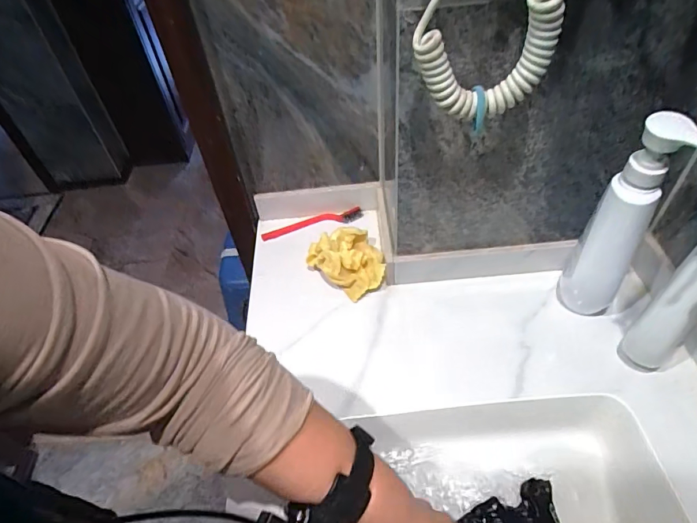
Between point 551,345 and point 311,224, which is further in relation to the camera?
point 311,224

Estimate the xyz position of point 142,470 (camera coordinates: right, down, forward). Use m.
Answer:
(-0.584, 0.592, 1.265)

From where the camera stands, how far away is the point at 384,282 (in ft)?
2.053

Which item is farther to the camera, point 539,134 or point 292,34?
point 292,34

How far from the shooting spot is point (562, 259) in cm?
60.5

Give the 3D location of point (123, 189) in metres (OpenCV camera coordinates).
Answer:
(-1.058, -0.338, 2.103)

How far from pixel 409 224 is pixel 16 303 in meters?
0.423

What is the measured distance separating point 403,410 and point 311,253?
0.261 m

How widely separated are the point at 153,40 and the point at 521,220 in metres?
1.701

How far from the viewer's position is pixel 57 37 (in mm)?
1578

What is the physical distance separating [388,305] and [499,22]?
351 mm

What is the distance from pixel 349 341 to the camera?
57.5 cm

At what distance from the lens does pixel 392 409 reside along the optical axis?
0.510 m

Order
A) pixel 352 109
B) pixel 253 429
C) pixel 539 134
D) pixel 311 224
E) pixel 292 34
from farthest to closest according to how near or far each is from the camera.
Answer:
pixel 311 224, pixel 352 109, pixel 292 34, pixel 539 134, pixel 253 429

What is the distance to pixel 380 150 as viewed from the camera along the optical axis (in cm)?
69.6

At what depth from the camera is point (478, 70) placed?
0.428 metres

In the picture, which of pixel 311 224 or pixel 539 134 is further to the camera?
pixel 311 224

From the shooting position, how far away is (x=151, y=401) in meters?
0.299

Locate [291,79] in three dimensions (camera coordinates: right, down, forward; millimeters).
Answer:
(-74, -236, 578)

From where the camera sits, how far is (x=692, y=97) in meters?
0.459

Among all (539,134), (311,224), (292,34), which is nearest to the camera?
(539,134)

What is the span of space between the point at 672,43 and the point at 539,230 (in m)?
0.239

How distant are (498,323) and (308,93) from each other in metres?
0.391
